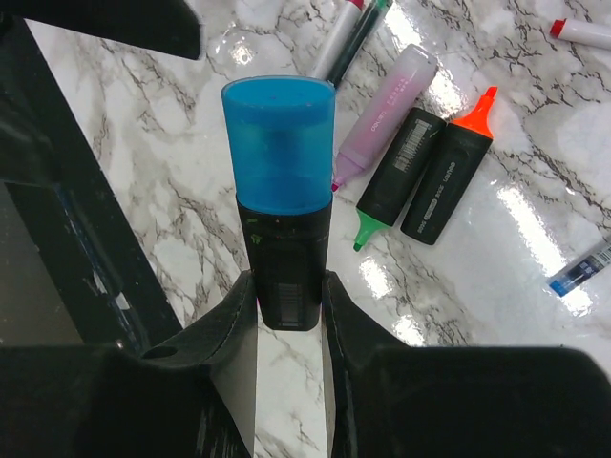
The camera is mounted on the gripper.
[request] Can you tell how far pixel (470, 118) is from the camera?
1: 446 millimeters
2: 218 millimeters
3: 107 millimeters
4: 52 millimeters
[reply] 2
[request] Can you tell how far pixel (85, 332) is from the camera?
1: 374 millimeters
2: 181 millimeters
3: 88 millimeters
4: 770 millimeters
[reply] 1
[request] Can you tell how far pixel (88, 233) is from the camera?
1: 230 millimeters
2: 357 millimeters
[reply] 2
